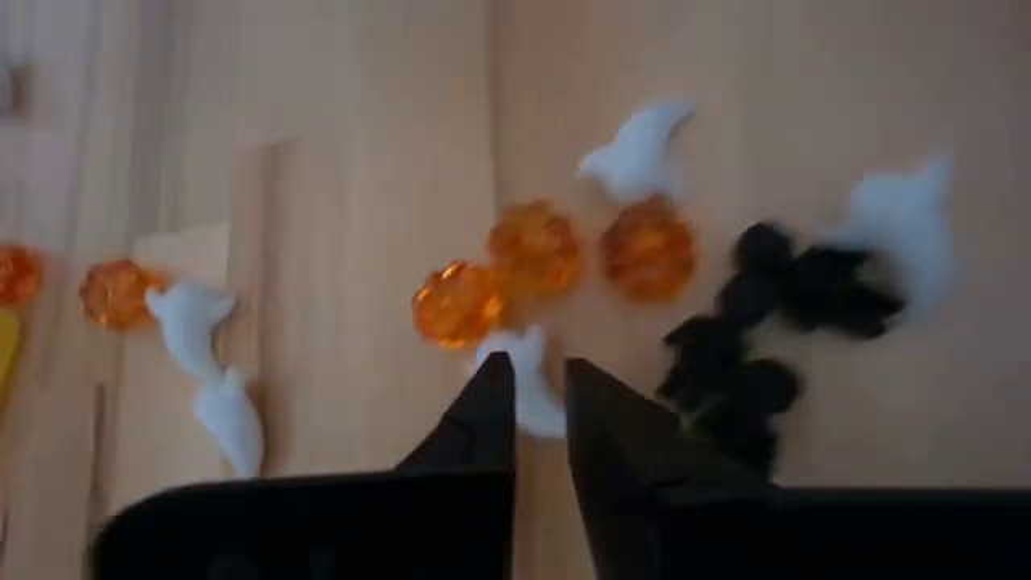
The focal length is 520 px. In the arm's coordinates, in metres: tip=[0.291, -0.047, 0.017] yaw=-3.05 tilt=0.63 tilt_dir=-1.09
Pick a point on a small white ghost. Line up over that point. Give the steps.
Small white ghost: pixel (529, 358)
Spot straight below the gripper: (584, 390)
Gap right in the image ≈ -0.012 m
Gap up in the image ≈ 0.008 m
Image right, in the arm's axes = (cos(yaw), sin(yaw)) = (cos(-3.05), sin(-3.05)) = (-0.996, -0.091)
Image up, in the arm's axes = (-sin(yaw), cos(yaw)) = (0.091, -0.996)
Move = gap right × image right + gap up × image up = -0.012 × (-0.996, -0.091) + 0.008 × (0.091, -0.996) = (0.013, -0.007) m
Target = tip + move = (0.291, -0.047) + (0.013, -0.007) = (0.304, -0.054) m
Length of the move = √(0.013² + (-0.007)²) = 0.015 m
Lined up already (within 0.02 m)? 0.015 < 0.02, so yes
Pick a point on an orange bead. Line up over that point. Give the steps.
Orange bead: pixel (463, 303)
Spot straight below the gripper: (584, 390)
Gap right in the image ≈ -0.028 m
Gap up in the image ≈ 0.022 m
Image right, in the arm's axes = (cos(yaw), sin(yaw)) = (cos(-3.05), sin(-3.05)) = (-0.996, -0.091)
Image up, in the arm's axes = (-sin(yaw), cos(yaw)) = (0.091, -0.996)
Move = gap right × image right + gap up × image up = -0.028 × (-0.996, -0.091) + 0.022 × (0.091, -0.996) = (0.030, -0.019) m
Target = tip + move = (0.291, -0.047) + (0.030, -0.019) = (0.321, -0.066) m
Length of the move = √(0.030² + (-0.019)²) = 0.036 m
Lined up already (within 0.02 m)? 0.036 ≥ 0.02, so no
